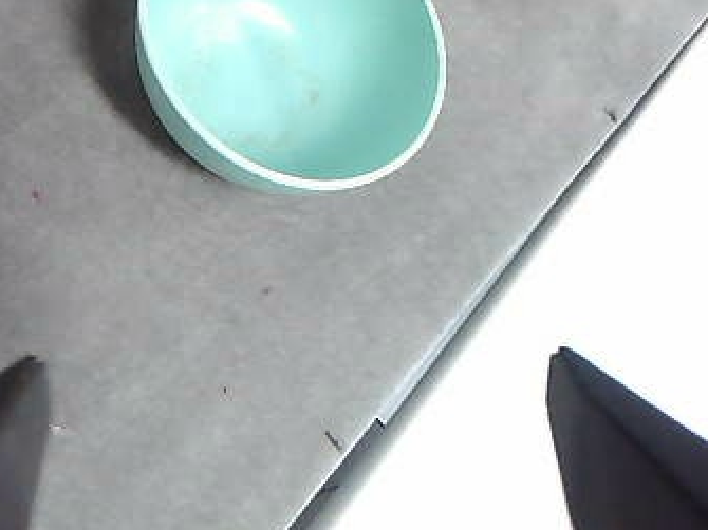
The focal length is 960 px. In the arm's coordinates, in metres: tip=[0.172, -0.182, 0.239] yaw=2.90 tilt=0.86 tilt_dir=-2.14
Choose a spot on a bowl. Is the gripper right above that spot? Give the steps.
Bowl: pixel (290, 41)
Going straight down, the gripper lands at: (65, 519)
Error right in the picture ~ 0.072 m
Error up in the picture ~ 0.189 m
Picture right, in the arm's axes = (cos(yaw), sin(yaw)) = (cos(2.90), sin(2.90)) = (-0.971, 0.239)
Picture up, in the arm's axes = (-sin(yaw), cos(yaw)) = (-0.239, -0.971)
Move = error right * picture right + error up * picture up = 0.072 * (-0.971, 0.239) + 0.189 * (-0.239, -0.971) = (-0.115, -0.166) m
Target = tip + move = (0.172, -0.182) + (-0.115, -0.166) = (0.057, -0.348) m
Length of the move = sqrt((-0.115)**2 + (-0.166)**2) = 0.202 m
Lined up (within 0.02 m)? 0.202 >= 0.02, so no
